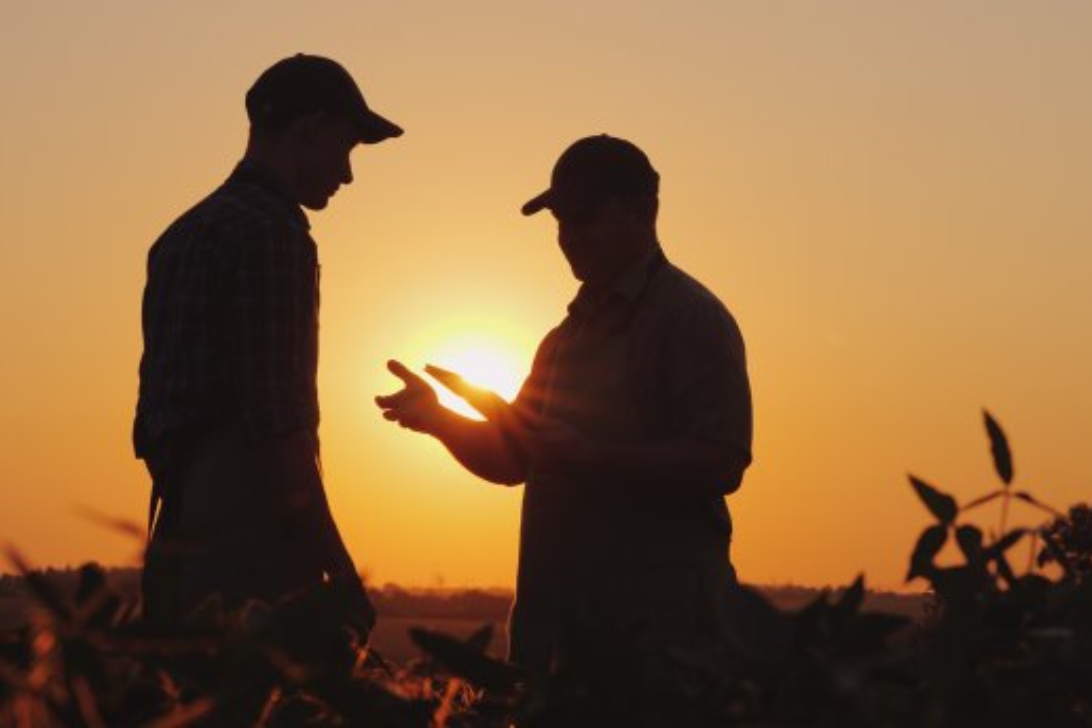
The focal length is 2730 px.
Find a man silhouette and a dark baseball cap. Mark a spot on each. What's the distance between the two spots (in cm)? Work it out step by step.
Man silhouette: at (248, 362), depth ≈ 443.3 cm
Dark baseball cap: at (314, 96), depth ≈ 470.6 cm
Difference across the image ≈ 46.5 cm
Depth difference = 470.6 − 443.3 = 27.3 cm
Total distance = √(difference across the image² + depth difference²) = √(46.5² + 27.3²) = 53.9 cm
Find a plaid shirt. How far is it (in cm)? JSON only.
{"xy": [231, 318], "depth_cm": 446.3}
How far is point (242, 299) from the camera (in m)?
4.479
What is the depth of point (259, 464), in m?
4.381
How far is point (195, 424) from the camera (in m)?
4.410
